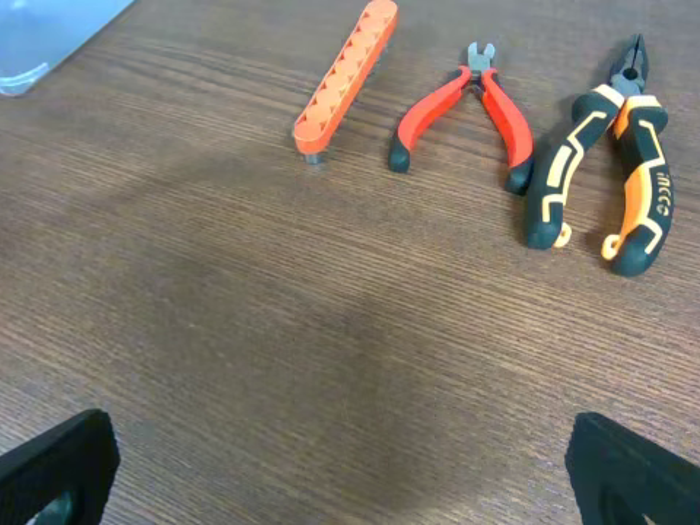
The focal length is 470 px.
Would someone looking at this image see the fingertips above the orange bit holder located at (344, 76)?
No
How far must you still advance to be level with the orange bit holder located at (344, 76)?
20.3 centimeters
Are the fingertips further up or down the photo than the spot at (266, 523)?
Up
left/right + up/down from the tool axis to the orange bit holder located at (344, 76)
Right by 0.3 centimeters and up by 5.6 centimeters
